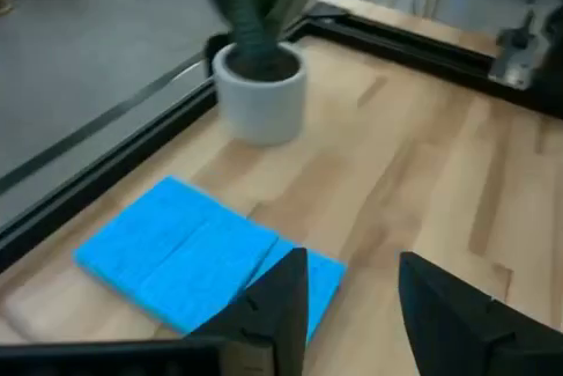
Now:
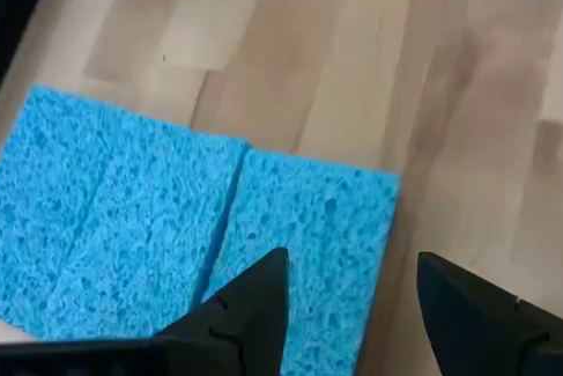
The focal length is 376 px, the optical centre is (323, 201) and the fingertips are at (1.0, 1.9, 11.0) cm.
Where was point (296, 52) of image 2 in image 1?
[309, 207]
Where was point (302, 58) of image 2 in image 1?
[312, 209]
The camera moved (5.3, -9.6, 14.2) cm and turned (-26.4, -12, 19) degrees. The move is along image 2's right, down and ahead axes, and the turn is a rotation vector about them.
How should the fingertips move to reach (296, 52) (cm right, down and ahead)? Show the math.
Same point in image 1: (309, 207)
Lens distortion: small
With the camera's turn undone = (309, 207) rotated by (26.4, 12, -19) degrees = (363, 14)
Parallax in x = 363 − 296 = 67 px
Pixels from centre = 363 − 323 = 40 px
Depth = (focal length × move right − pixels from centre × move ahead) / parallax = (376 × 5.3 − 40 × 14.2) / 67 = (1992.8 − 568) / 67 = 1424.8 / 67 = 21.3 cm
Right of the camera = (x − centre x) × depth / focal length = (296 − 323) × 21.3 / 376 = -1.5 cm
Down from the camera = (y − centre y) × depth / focal length = (52 − 201) × 21.3 / 376 = -8.4 cm
From the fingertips = (right, down, depth) − fingertips = (-1.5, -8.4, 21.3) − (1.0, 1.9, 11.0) = (-2.5, -10.3, 10.3) cm
Between the fingers? no
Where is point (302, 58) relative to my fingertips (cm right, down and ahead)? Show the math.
Same point in image 1: (312, 209)
Lens distortion: small
With the camera's turn undone = (312, 209) rotated by (26.4, 12, -19) degrees = (367, 15)
Parallax in x = 367 − 302 = 65 px
Pixels from centre = 367 − 323 = 44 px
Depth = (focal length × move right − pixels from centre × move ahead) / parallax = (376 × 5.3 − 44 × 14.2) / 65 = (1992.8 − 624.8) / 65 = 1368 / 65 = 21.0 cm
Right of the camera = (x − centre x) × depth / focal length = (302 − 323) × 21.0 / 376 = -1.2 cm
Down from the camera = (y − centre y) × depth / focal length = (58 − 201) × 21.0 / 376 = -8.0 cm
From the fingertips = (right, down, depth) − fingertips = (-1.2, -8.0, 21.0) − (1.0, 1.9, 11.0) = (-2.2, -9.9, 10.0) cm
Between the fingers? no
